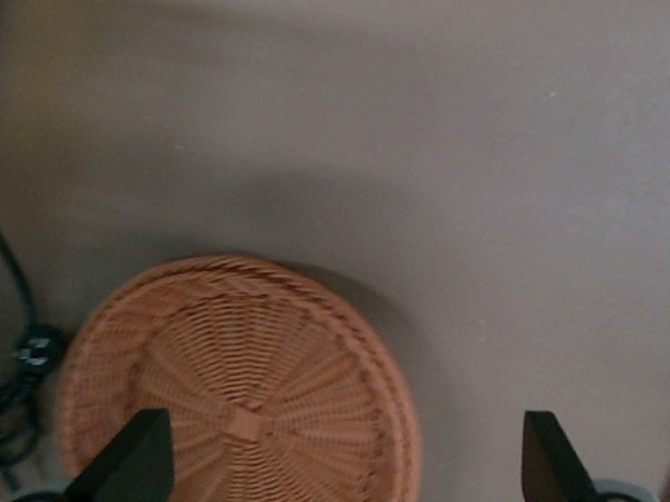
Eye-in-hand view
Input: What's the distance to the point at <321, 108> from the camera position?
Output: 0.473 m
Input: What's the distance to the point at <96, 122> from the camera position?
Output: 0.519 m
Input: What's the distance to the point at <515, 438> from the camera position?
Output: 0.476 m
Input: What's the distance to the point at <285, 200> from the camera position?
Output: 0.490 m
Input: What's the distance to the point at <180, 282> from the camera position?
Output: 0.476 m
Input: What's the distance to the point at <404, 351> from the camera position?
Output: 0.486 m
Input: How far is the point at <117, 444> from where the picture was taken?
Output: 0.134 m
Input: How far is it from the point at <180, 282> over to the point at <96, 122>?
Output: 0.161 m
